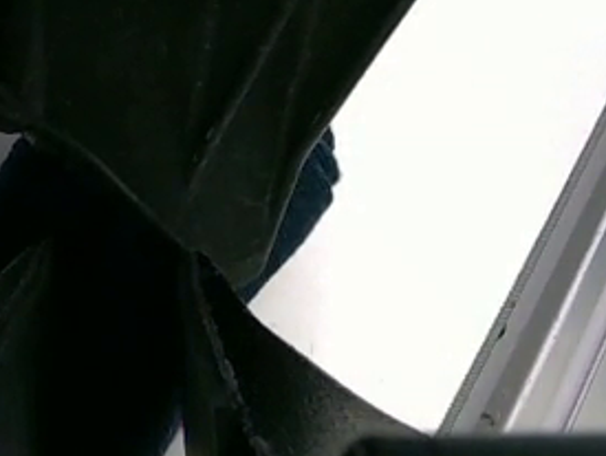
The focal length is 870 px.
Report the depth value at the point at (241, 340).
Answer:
That's 4.1 inches.
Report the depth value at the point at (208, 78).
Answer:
That's 4.6 inches.
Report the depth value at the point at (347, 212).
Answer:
That's 8.3 inches.
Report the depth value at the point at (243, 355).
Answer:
That's 3.9 inches.
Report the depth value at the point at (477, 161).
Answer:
That's 9.4 inches.
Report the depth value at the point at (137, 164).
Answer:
That's 4.7 inches.
